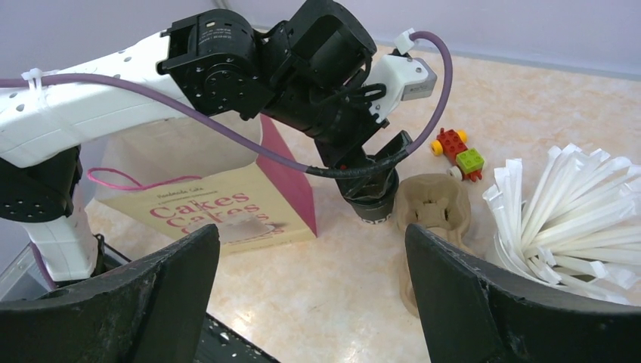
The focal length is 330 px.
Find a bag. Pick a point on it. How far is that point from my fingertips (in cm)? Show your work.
Where the fingertips would meet: at (311, 229), depth ≈ 14.9 cm
Bag: at (232, 189), depth ≈ 39.4 cm
Forward = object depth - fingertip depth = 39.4 - 14.9 = 24.5 cm
Right of the fingertips ≈ -10.2 cm
Down from the fingertips ≈ -1.4 cm
Distance = √(forward² + right² + down²) = √(24.5² + (-10.2)² + (-1.4)²) = 26.6 cm
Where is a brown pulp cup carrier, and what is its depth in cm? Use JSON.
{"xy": [432, 200], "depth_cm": 53.4}
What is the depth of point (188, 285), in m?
0.110
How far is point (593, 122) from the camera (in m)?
0.570
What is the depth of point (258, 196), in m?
0.420
